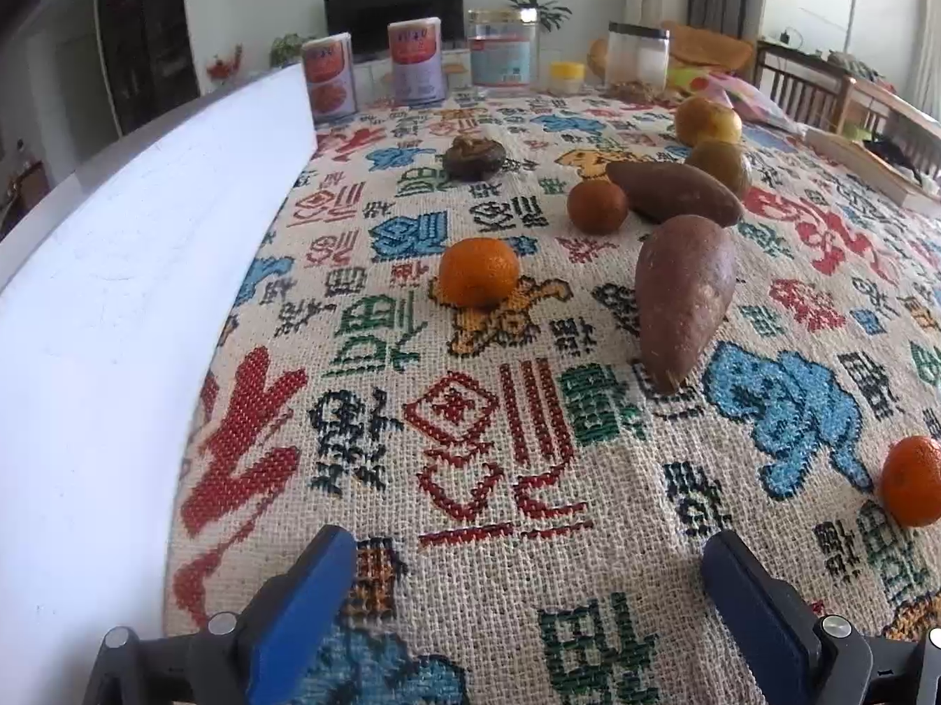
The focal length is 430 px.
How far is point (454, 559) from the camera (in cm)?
11.2
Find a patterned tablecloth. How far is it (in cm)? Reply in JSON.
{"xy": [533, 481], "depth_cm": 12.7}
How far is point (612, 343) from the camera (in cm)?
16.2
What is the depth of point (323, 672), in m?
0.090
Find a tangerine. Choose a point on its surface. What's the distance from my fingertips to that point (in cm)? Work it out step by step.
Where the fingertips would meet: pixel (526, 525), depth ≈ 13.1 cm
Tangerine: pixel (477, 272), depth ≈ 16.1 cm
Ahead = object depth - fingertip depth = 16.1 - 13.1 = 3.0 cm
Right of the fingertips ≈ -1.9 cm
Down from the fingertips ≈ -8.9 cm
Distance = √(ahead² + right² + down²) = √(3.0² + (-1.9)² + (-8.9)²) = 9.6 cm
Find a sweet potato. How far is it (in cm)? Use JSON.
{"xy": [684, 299], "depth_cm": 13.3}
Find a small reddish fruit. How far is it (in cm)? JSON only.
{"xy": [597, 206], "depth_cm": 19.9}
